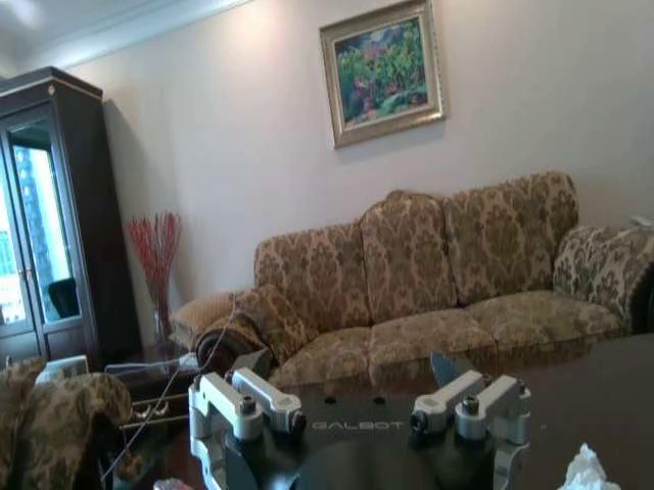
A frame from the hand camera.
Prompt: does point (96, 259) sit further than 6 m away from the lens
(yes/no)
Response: no

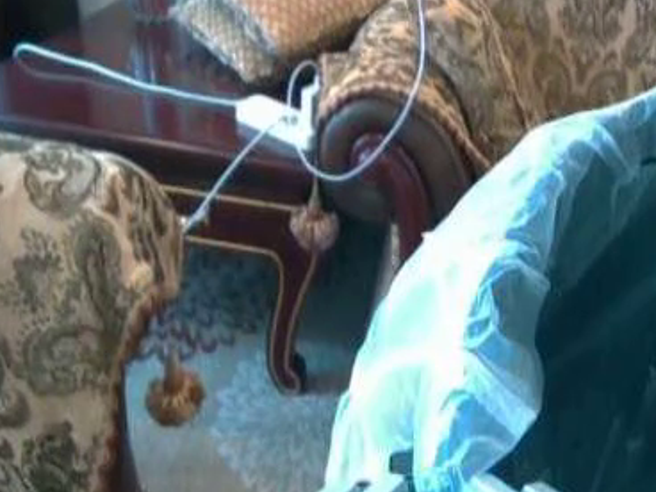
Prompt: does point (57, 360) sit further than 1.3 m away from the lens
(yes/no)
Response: no

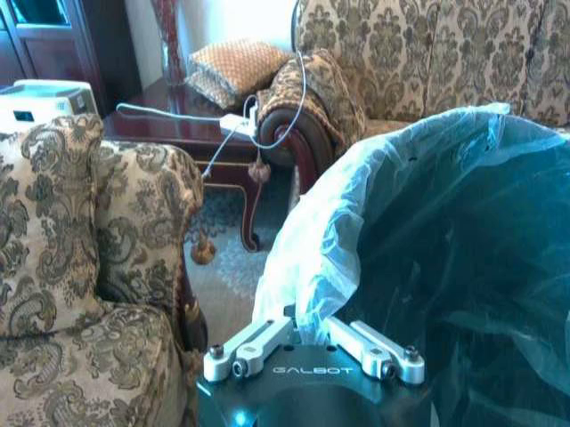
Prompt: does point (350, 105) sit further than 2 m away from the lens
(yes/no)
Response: no

